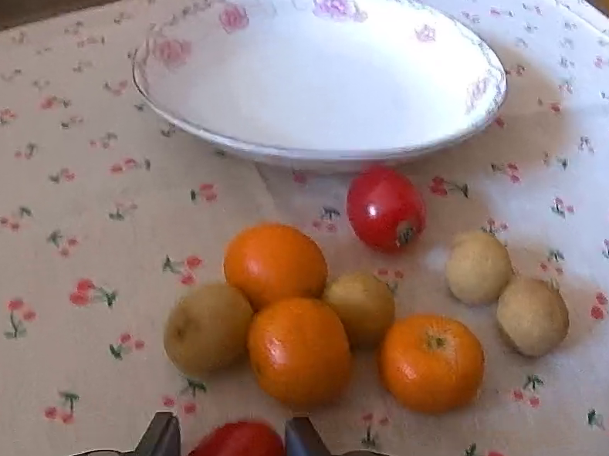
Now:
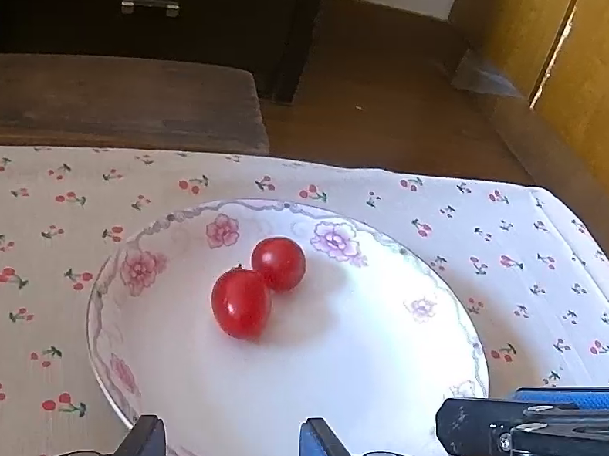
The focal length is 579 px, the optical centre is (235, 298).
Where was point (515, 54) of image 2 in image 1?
out of view
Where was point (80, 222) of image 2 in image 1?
[105, 54]
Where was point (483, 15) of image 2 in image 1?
out of view
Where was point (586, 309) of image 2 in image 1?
[581, 38]
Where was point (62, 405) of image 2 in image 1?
[127, 165]
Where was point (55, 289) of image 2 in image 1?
[97, 97]
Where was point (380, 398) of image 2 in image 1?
[412, 104]
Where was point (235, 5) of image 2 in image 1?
out of view
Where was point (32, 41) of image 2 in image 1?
out of view
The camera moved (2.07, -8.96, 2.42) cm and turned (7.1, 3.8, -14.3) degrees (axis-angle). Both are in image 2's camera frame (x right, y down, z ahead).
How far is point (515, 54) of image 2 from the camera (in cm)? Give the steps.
In image 1: out of view, so can't triangulate
Depth by eye ≈ 102.5 cm
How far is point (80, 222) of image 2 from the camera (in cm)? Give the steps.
In image 1: (105, 54)
Lens distortion: too large to triangulate
Depth by eye ≈ 33.6 cm
